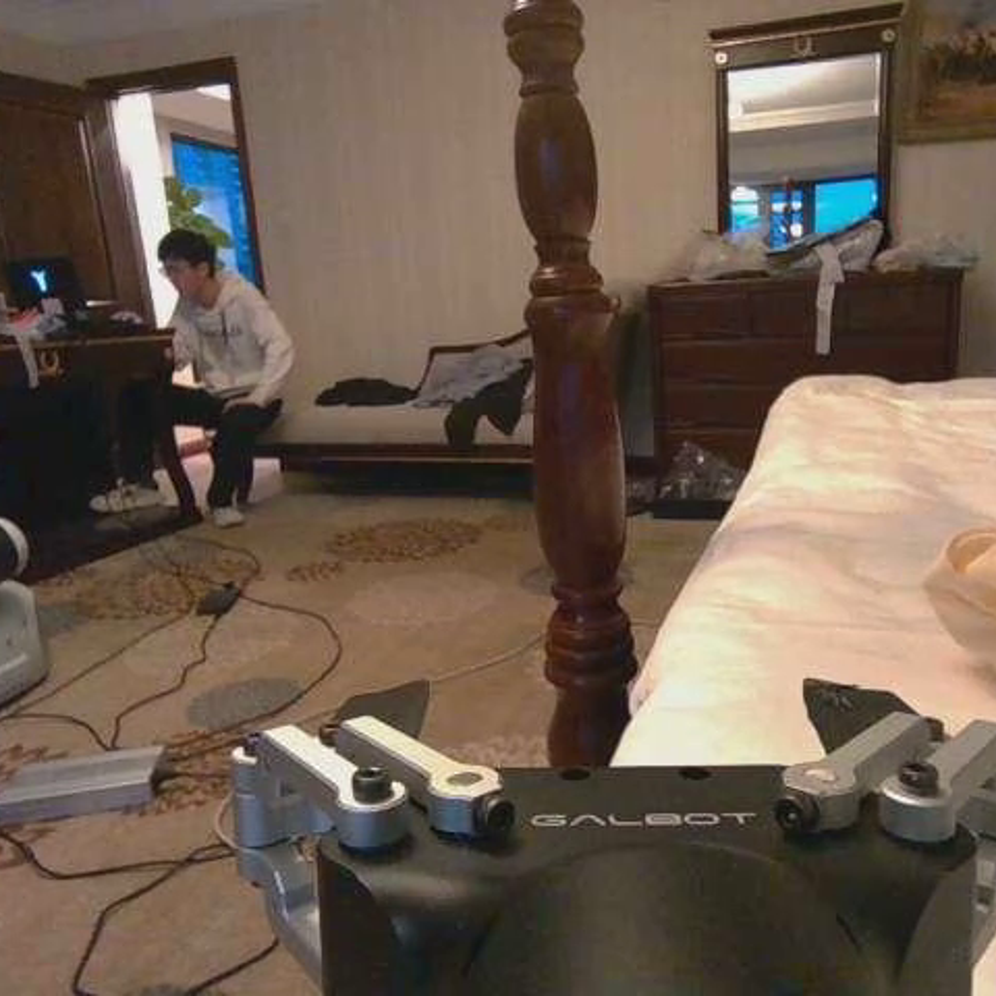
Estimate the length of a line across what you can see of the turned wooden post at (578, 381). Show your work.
Actual size ≈ 8.4 cm
Edges: (536, 384), (615, 380)
Apparent size = sqrt((615 - 536)^2 + (384 - 380)^2) = 79 px
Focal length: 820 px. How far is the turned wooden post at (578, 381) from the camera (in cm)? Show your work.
Distance from the camera = focal length * actual size / apparent size = 820 * 8.4 / 79 = 87.2 cm
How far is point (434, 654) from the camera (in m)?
2.053
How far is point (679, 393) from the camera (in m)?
3.387
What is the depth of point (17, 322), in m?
2.787
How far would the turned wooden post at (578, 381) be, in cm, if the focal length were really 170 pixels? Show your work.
Distance from the camera = focal length * actual size / apparent size = 170 * 8.4 / 79 = 18.1 cm
